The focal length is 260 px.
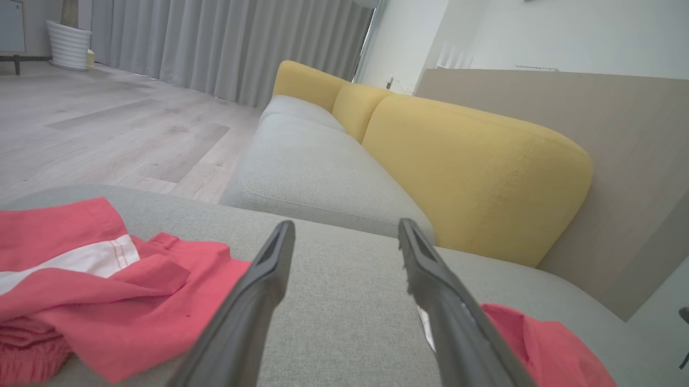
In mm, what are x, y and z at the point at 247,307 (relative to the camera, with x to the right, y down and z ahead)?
(-25, 27, 68)

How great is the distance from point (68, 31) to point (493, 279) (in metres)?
3.614

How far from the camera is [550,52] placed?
4.007 ft

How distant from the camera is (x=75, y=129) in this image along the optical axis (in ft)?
4.190

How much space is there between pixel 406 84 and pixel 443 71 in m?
0.458

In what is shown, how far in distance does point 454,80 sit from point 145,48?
3.521 meters

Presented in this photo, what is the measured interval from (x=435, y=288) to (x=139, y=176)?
4.492 ft

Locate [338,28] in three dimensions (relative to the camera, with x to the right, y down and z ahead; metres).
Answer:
(-0.076, -2.268, 3.327)

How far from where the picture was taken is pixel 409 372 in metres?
0.240

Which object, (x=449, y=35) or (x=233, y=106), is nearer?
(x=449, y=35)

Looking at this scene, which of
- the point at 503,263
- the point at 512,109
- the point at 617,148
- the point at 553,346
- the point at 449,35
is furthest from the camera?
the point at 449,35

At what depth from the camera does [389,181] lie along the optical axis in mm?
910

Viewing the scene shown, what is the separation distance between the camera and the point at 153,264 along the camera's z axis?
206 millimetres

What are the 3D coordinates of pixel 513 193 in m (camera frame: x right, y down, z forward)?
(0.415, -0.028, 0.641)

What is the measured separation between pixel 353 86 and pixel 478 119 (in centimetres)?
170.7

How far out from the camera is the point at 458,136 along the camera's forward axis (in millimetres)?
814

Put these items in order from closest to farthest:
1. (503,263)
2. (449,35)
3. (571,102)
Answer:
(503,263)
(571,102)
(449,35)

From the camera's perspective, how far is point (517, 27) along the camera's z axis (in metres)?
1.442

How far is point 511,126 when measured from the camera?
2.248 ft

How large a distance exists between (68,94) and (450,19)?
2629mm

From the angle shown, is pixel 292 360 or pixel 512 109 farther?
pixel 512 109

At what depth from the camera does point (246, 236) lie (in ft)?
1.175
